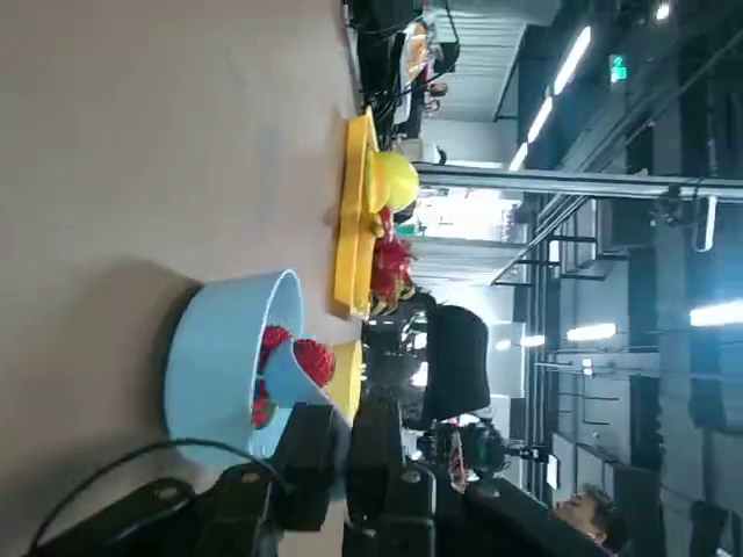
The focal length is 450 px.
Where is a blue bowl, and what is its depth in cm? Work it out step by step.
Pixel: (213, 360)
Opposite edges: (220, 440), (246, 278)
Span in pixels = sqrt((246 - 220)^2 + (440 - 278)^2) = 164 px
Real span: about 7.9 cm
Depth = focal length * real span / span in pixels = 450 * 7.9 / 164 = 21.7 cm
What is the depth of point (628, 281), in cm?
536.1
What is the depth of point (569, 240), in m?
6.350
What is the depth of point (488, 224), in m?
6.476
